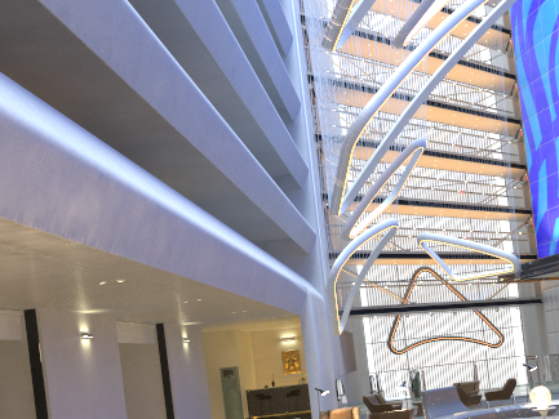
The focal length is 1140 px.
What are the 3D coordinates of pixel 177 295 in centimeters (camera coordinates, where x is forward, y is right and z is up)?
(2258, -197, -169)

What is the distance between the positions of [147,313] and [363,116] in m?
7.29

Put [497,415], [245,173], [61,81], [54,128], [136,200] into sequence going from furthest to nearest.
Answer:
[245,173] > [497,415] > [61,81] > [136,200] > [54,128]

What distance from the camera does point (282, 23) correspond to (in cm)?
4274

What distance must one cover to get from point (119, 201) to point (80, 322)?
10685mm

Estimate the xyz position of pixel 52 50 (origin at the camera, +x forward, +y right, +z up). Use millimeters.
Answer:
(17283, -3212, 2225)

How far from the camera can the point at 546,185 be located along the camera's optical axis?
44.8 metres

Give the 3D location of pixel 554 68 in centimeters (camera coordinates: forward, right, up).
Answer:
(4355, 1042, 534)

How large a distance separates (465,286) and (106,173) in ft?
153

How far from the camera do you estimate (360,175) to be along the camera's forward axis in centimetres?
3428

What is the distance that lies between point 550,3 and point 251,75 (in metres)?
18.3

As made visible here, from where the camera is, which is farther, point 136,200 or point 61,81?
point 61,81

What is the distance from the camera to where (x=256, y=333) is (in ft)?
160

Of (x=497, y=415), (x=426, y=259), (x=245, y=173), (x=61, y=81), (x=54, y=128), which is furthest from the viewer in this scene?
(x=426, y=259)

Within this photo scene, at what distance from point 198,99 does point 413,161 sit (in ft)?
53.9

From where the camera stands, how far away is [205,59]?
2780 centimetres

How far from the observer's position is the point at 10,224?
1104 cm

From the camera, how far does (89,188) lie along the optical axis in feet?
41.6

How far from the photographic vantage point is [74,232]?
12623 millimetres

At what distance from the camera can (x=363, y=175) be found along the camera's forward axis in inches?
1349

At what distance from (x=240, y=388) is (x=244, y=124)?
13055 millimetres

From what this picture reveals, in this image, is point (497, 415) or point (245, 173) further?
point (245, 173)
